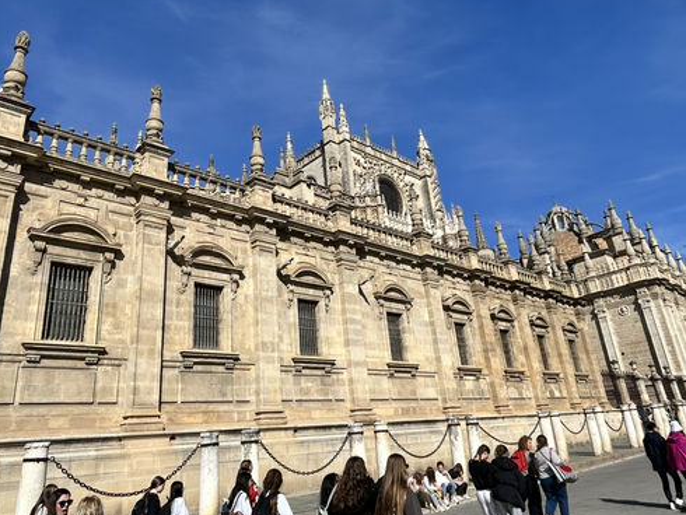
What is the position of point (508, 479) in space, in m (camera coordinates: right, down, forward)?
(2.58, 3.45, 7.81)

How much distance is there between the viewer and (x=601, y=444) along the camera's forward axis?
62.4 ft

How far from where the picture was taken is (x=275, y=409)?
1413cm

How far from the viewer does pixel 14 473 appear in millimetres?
9751

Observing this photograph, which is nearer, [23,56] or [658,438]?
[658,438]

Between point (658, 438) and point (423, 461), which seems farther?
point (423, 461)

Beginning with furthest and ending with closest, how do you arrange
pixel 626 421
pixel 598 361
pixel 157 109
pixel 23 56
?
pixel 598 361 → pixel 626 421 → pixel 157 109 → pixel 23 56

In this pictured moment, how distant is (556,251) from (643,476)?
26.7 meters

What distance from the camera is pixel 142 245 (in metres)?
12.9

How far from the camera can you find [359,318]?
699 inches

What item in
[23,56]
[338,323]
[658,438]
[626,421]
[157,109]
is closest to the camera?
[658,438]

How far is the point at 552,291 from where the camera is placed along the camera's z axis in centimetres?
2827

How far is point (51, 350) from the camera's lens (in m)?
10.9

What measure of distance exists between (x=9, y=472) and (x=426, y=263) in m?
16.0

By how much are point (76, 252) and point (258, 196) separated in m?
5.82

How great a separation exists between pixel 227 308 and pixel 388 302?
7.24 m

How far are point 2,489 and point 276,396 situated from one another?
6.73m

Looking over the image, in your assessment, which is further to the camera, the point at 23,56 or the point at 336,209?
the point at 336,209

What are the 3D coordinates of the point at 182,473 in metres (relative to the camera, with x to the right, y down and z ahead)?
(-3.90, 5.23, 11.94)

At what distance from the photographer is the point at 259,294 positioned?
15.0 metres

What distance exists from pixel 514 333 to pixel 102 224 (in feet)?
65.8

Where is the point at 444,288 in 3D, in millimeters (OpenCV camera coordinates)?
(4562, 1396, 22061)

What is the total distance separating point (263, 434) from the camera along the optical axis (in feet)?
44.4
